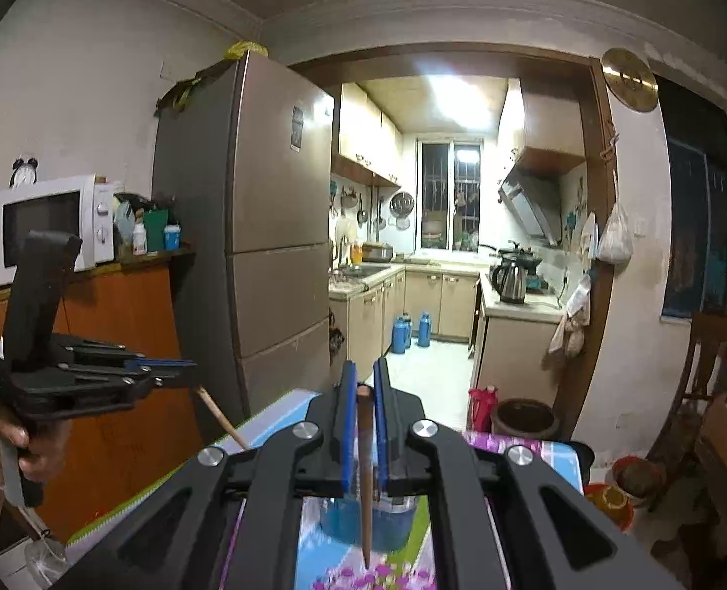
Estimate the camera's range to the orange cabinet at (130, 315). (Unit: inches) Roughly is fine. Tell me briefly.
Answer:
The depth of the orange cabinet at (130, 315) is 30 in.
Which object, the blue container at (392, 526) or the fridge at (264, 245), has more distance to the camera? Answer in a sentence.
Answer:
Out of the blue container at (392, 526) and the fridge at (264, 245), the one further from the camera is the fridge.
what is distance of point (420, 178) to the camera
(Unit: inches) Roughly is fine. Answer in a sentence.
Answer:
Relative to the camera, point (420, 178) sits at a depth of 135 in.
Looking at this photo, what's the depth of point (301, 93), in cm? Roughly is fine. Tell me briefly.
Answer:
The camera sees point (301, 93) at a depth of 100 cm.
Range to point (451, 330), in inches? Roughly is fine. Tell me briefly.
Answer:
Looking through the camera, point (451, 330) is about 124 in away.
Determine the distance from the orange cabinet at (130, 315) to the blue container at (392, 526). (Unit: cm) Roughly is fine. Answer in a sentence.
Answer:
The real-world distance between the orange cabinet at (130, 315) and the blue container at (392, 526) is approximately 92 cm.
